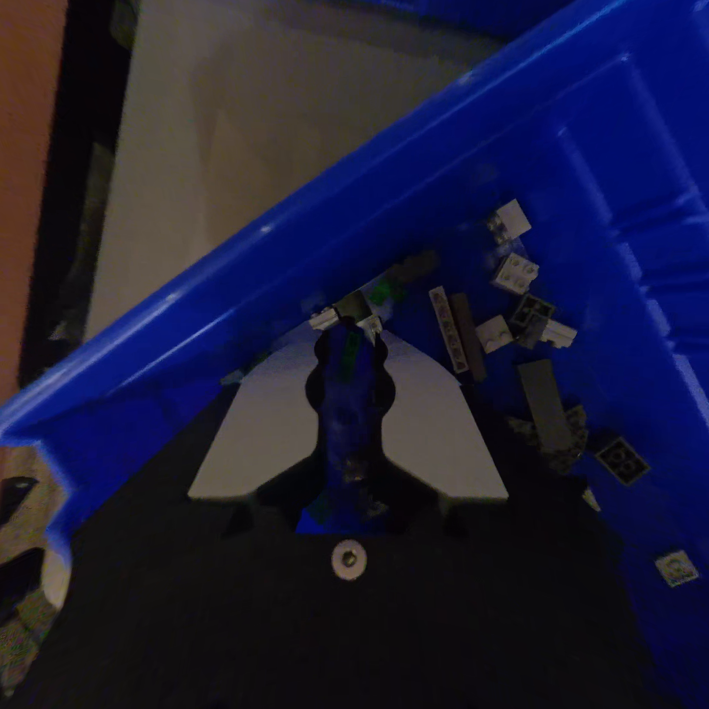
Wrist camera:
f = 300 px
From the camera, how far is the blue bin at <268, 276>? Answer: The blue bin at <268, 276> sits about 9.2 centimetres away.
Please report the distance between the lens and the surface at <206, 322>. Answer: Estimated at 9.8 centimetres.
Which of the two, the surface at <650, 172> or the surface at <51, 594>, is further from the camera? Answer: The surface at <51, 594> is deeper.
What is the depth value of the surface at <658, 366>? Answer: Its depth is about 12.2 centimetres.
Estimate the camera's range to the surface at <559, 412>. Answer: About 15.6 centimetres from the camera.
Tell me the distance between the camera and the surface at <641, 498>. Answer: Estimated at 16.9 centimetres.
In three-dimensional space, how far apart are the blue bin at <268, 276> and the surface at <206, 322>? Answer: I get 2.7 centimetres.
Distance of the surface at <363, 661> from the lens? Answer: 3.9 centimetres.
